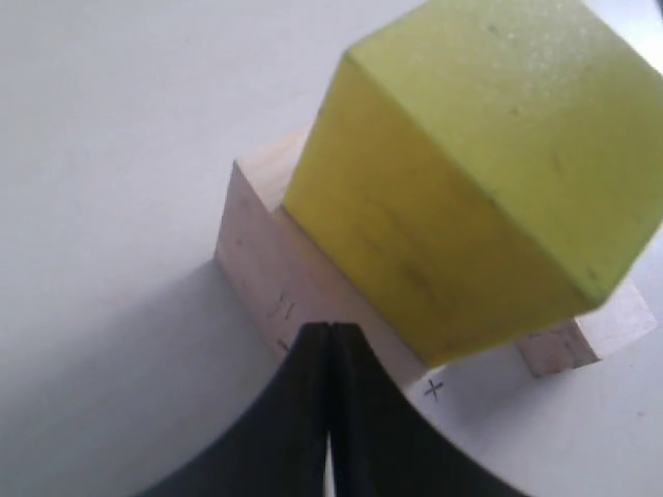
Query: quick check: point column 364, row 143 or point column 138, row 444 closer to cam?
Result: Point column 364, row 143
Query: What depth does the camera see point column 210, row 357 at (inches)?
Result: 7.6 inches
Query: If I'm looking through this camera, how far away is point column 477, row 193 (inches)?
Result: 3.3 inches
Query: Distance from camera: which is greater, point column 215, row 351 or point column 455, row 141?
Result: Point column 215, row 351
